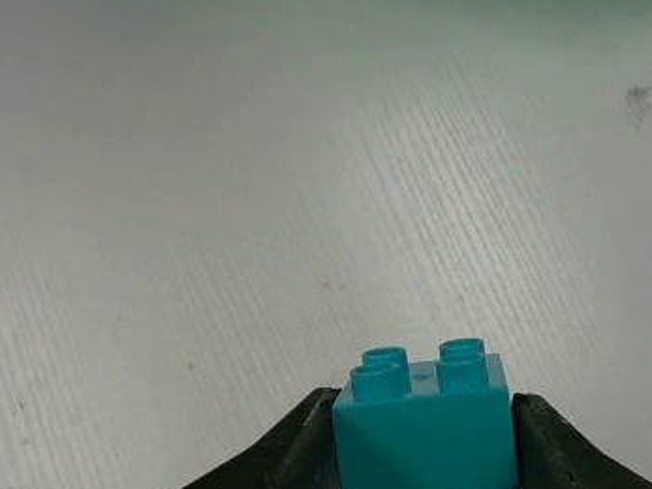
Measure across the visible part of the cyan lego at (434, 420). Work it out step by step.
Real size ≈ 3.1 cm
Endpoints: (336, 431), (509, 412)
Size in pixels = sqrt((509 - 336)^2 + (431 - 412)^2) = 174 px
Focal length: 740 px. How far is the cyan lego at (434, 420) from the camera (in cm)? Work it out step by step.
Distance from the camera = focal length * real size / size in pixels = 740 * 3.1 / 174 = 13.2 cm
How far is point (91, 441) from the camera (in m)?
0.311
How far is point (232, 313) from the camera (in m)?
0.327
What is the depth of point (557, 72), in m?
0.364
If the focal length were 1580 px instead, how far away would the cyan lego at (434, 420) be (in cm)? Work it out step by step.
Distance from the camera = focal length * real size / size in pixels = 1580 * 3.1 / 174 = 28.1 cm
